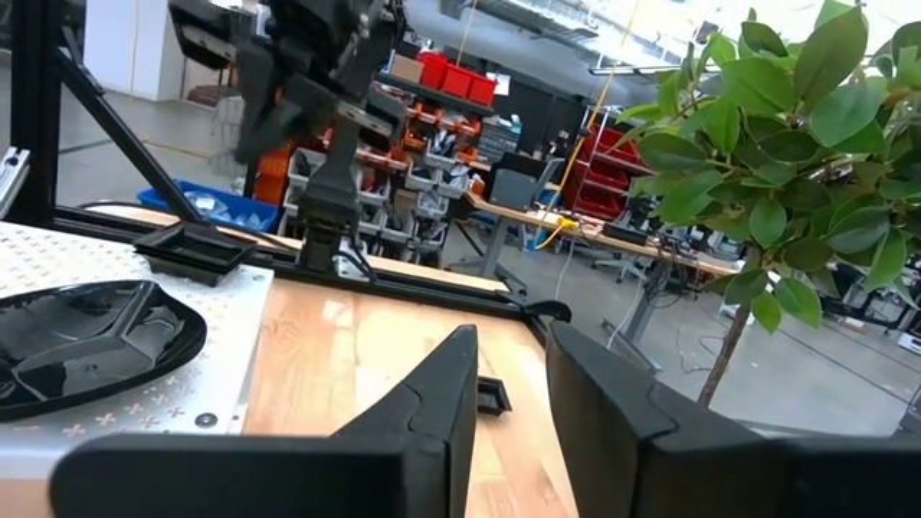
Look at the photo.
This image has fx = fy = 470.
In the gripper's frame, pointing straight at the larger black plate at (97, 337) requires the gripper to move down.
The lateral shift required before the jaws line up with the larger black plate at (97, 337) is 6.9 inches to the left.
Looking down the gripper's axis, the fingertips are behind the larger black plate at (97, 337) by 3.3 inches.
